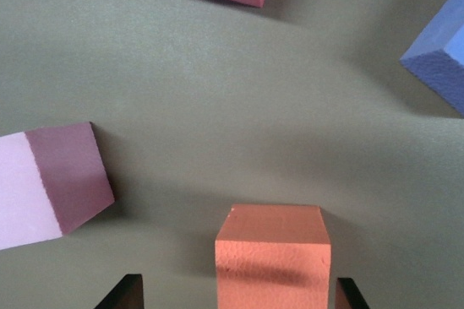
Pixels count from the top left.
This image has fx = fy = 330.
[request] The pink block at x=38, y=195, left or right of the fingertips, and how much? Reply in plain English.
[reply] From here, 10.7 cm to the left.
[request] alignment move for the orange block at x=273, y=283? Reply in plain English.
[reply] Shift it 1.7 cm to the right and 0.2 cm up.
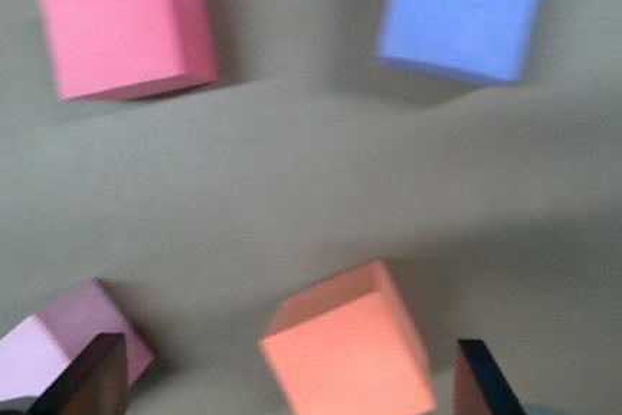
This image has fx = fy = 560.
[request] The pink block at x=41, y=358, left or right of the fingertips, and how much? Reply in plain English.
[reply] From here, 12.7 cm to the left.
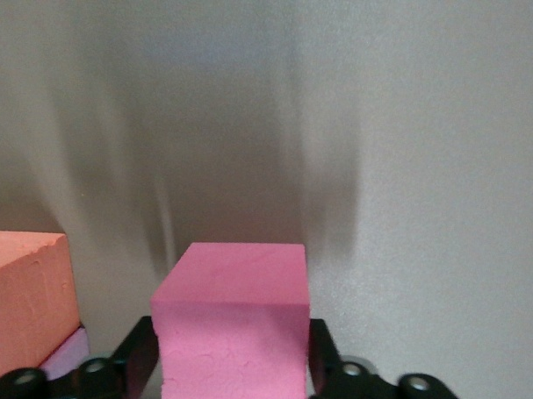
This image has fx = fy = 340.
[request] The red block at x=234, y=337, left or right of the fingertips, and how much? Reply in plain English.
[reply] From here, 0.3 cm to the right.
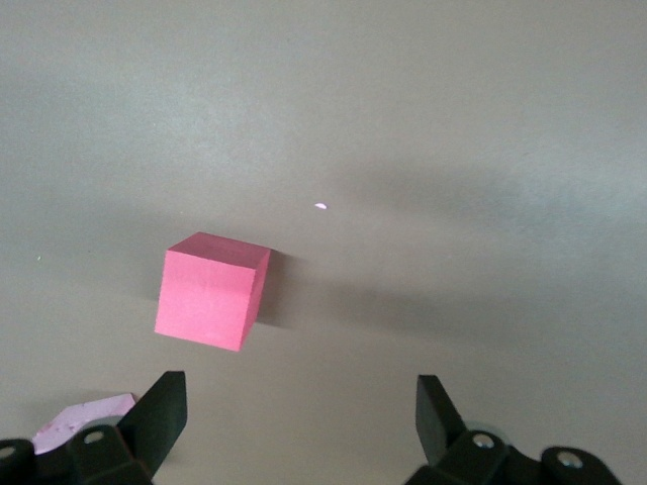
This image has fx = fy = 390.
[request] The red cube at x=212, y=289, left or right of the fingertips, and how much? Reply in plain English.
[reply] From here, 6.4 cm to the left.
